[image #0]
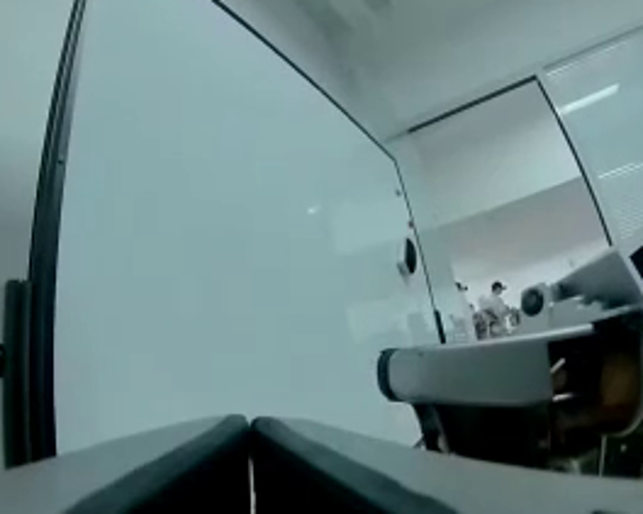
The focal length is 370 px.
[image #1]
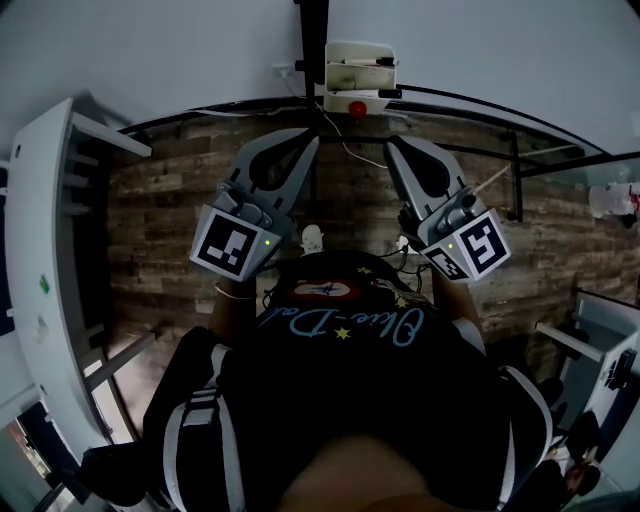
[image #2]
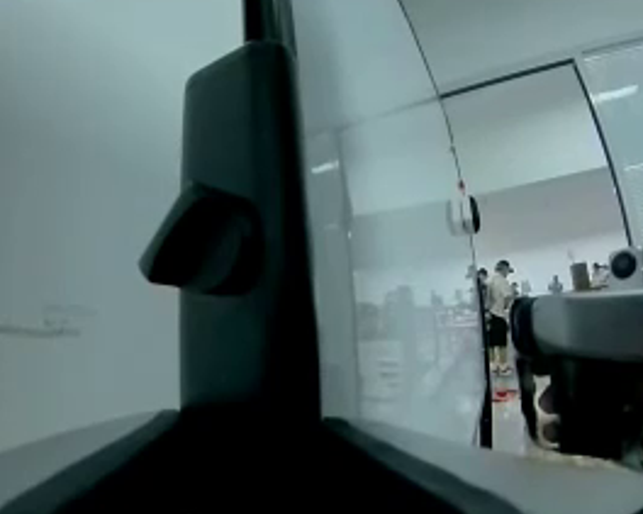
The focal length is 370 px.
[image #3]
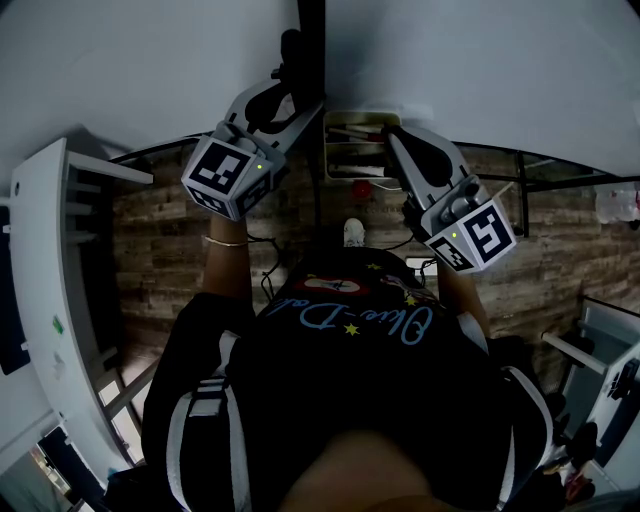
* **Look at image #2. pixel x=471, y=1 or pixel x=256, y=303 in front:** pixel x=256, y=303
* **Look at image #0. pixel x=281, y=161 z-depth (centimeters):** 52.6
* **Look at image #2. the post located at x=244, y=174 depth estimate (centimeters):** 9.8
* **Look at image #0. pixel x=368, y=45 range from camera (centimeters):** 222.4
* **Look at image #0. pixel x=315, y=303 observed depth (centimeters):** 51.1
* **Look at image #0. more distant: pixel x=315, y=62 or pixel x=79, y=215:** pixel x=315, y=62
